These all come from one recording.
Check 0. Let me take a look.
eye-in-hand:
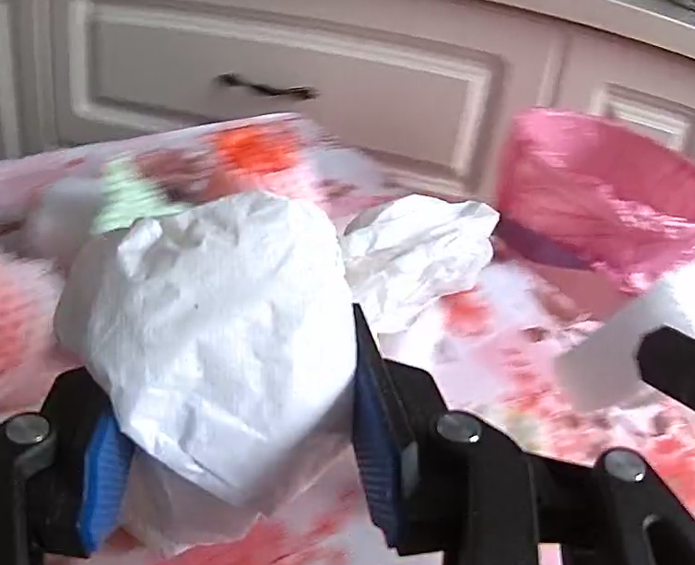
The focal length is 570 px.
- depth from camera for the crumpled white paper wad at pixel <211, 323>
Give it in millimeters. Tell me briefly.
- Roughly 86 millimeters.
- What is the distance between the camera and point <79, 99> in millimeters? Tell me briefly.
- Depth: 796 millimeters.
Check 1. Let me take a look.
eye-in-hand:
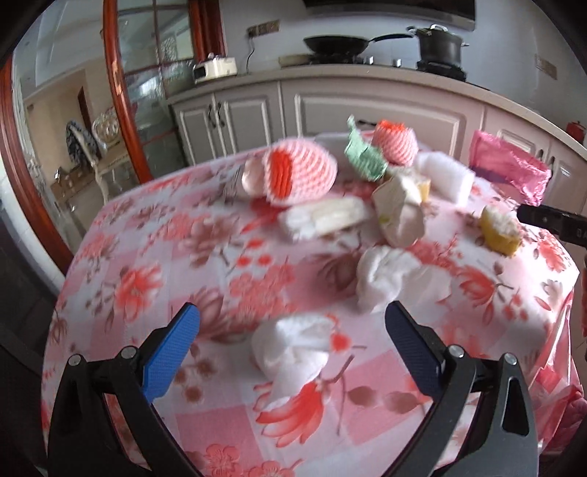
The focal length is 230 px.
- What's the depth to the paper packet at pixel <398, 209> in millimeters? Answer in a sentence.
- I'd say 209 millimeters.
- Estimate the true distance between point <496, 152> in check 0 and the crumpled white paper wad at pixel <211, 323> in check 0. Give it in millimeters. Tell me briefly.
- Just about 714 millimeters.
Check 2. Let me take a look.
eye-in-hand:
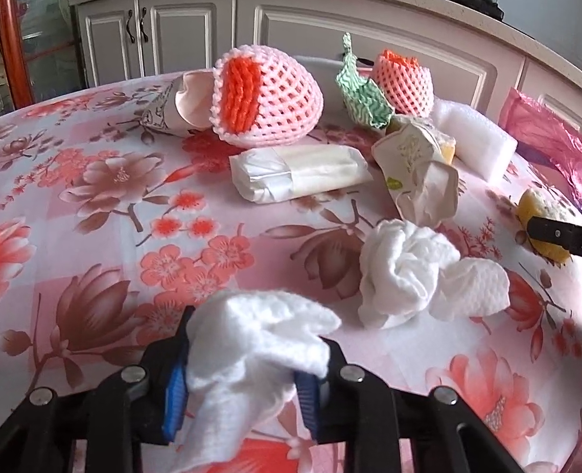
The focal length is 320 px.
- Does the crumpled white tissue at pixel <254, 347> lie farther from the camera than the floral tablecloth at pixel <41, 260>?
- No
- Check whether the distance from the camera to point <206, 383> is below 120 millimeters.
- Yes
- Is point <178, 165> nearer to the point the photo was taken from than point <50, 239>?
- No
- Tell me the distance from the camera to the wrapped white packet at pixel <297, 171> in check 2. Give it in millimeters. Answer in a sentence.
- That's 198 millimeters.
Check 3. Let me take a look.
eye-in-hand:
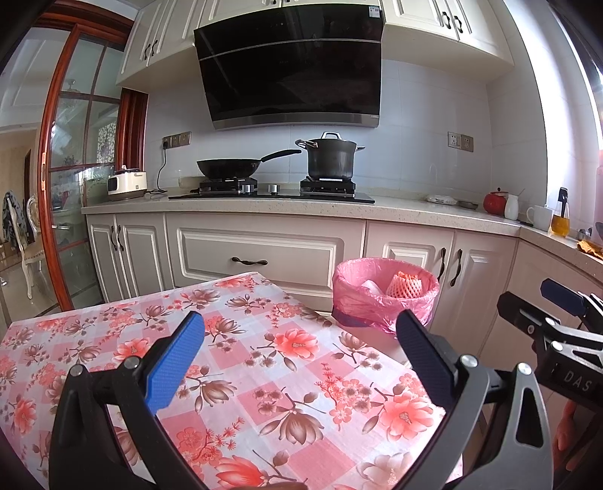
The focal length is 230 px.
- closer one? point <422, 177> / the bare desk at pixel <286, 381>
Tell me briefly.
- The bare desk at pixel <286, 381>, I think.
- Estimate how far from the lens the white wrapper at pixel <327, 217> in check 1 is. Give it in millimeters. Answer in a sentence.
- The depth is 234 millimeters.
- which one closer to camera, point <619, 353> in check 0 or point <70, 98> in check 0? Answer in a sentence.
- Point <619, 353> in check 0 sits closer.
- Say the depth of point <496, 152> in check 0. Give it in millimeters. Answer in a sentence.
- The camera is 741 millimeters from point <496, 152> in check 0.
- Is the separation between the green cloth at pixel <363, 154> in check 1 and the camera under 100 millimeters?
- No
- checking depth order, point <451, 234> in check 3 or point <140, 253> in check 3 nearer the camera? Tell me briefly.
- Point <451, 234> in check 3.
